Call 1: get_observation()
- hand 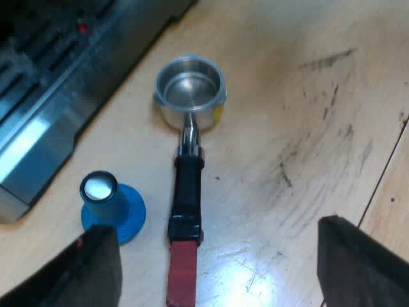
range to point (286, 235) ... 32.6 cm
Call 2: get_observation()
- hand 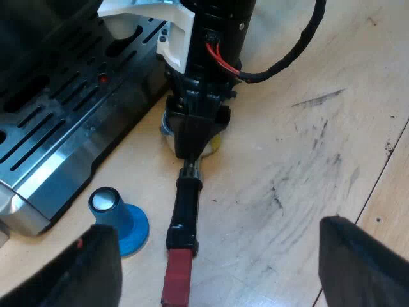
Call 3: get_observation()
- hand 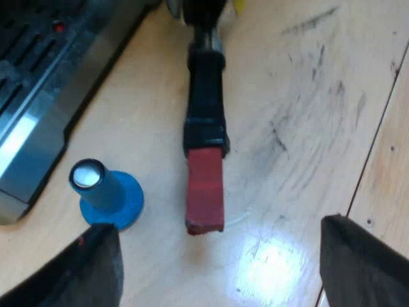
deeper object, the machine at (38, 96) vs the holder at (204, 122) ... The machine
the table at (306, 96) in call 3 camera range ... 36.0 cm
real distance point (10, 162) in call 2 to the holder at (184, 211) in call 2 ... 16.0 cm
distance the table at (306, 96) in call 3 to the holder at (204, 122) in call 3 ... 15.6 cm
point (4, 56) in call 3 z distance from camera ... 32.2 cm
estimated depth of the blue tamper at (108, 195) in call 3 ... 27.8 cm
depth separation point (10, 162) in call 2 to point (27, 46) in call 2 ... 7.3 cm
